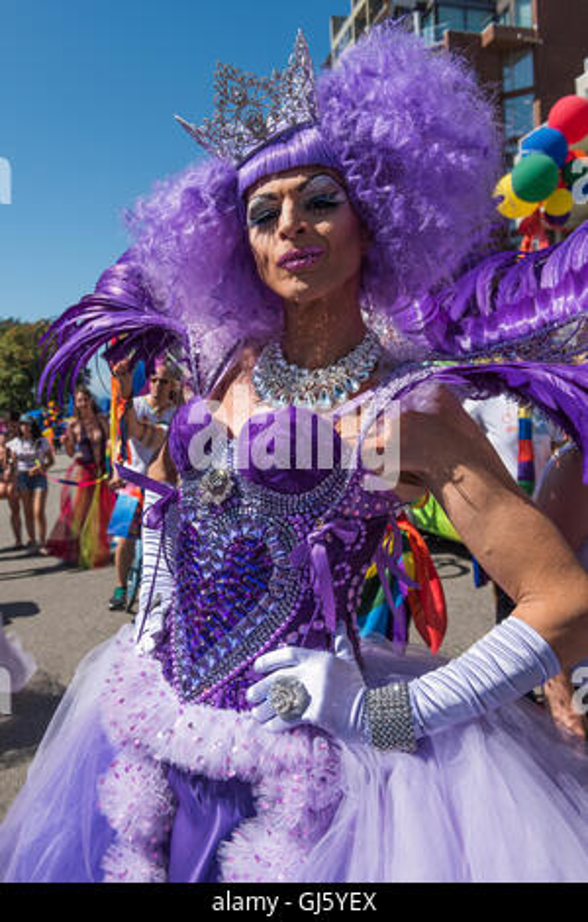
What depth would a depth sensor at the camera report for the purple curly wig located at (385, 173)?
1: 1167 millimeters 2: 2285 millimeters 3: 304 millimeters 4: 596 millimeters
1

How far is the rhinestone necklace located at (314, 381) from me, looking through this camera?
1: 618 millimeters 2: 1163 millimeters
2

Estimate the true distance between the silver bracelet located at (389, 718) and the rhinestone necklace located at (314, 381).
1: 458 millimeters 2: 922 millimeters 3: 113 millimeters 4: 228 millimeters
1

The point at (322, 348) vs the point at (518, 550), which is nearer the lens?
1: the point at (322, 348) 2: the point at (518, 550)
2

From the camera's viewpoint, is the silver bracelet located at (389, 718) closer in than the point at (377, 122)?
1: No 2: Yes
2

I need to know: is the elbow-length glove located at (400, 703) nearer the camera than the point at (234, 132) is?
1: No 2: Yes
2

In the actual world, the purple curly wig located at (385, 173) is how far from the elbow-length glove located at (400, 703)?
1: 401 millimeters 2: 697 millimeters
2

